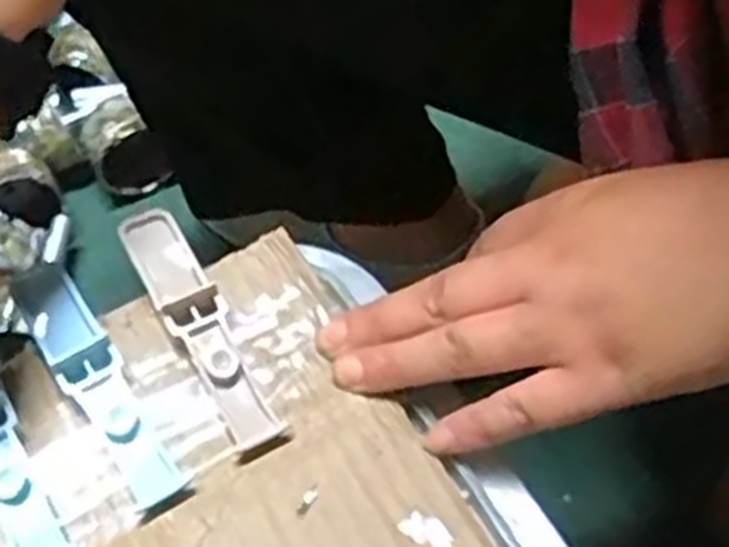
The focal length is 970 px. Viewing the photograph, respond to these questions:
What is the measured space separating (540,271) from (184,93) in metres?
0.370

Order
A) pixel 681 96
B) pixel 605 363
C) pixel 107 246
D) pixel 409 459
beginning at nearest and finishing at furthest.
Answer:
pixel 605 363
pixel 409 459
pixel 681 96
pixel 107 246

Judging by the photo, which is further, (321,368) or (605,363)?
(321,368)

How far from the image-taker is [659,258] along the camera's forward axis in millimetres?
282

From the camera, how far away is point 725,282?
0.269m

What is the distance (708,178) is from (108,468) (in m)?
0.207

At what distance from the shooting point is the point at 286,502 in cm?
31.2

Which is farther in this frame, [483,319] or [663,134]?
[663,134]

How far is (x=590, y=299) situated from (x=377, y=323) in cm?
7.6

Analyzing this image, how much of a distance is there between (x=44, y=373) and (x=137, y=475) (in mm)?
55

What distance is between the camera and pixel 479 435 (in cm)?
31.2

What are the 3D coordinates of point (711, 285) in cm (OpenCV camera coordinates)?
(9.7, 0.3, 27.1)

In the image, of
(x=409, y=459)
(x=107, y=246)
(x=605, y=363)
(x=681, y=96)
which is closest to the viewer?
(x=605, y=363)

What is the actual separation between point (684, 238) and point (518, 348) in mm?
61

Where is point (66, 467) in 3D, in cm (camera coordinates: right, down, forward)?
(-9.6, 6.3, 31.1)

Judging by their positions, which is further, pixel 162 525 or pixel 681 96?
pixel 681 96

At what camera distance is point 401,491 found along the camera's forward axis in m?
0.315

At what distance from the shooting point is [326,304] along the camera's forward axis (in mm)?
359

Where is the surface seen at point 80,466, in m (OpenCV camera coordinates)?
(-0.092, 0.062, 0.312)

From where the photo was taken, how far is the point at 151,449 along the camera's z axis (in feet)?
1.046

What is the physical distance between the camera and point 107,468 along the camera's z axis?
313 millimetres

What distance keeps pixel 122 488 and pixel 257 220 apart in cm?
31.6

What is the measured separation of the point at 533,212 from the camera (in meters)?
0.321
